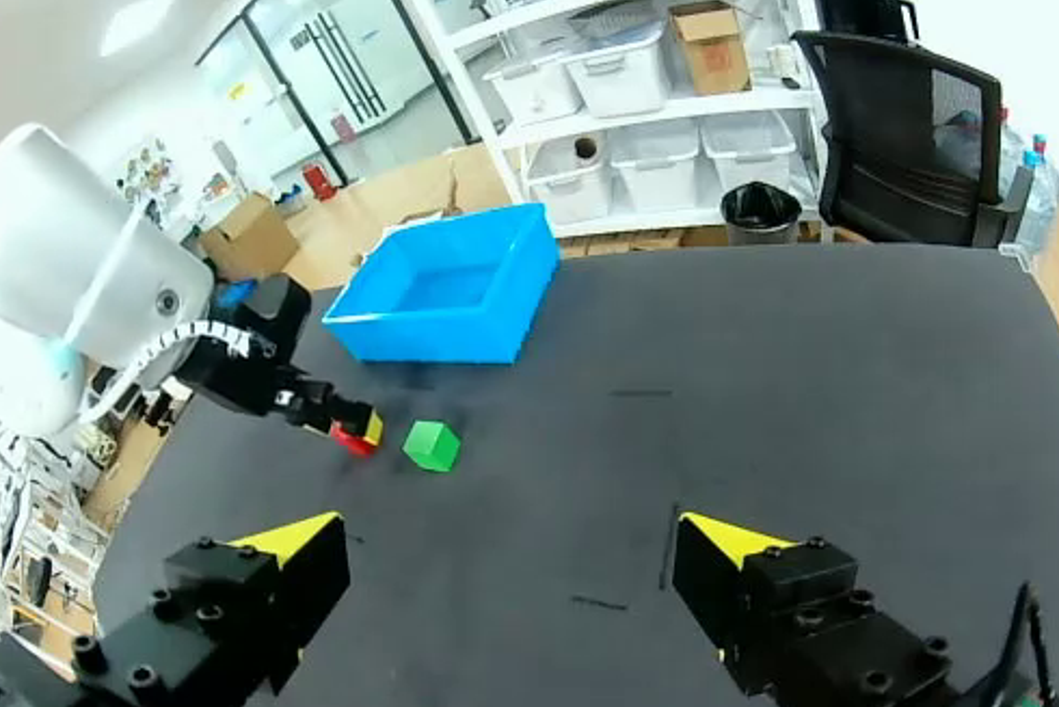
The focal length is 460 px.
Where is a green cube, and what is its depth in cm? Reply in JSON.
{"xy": [433, 446], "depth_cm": 34.7}
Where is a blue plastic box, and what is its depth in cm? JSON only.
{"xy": [448, 290], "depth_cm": 54.3}
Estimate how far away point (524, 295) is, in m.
0.430
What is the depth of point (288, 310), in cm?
30.8
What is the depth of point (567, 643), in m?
0.237
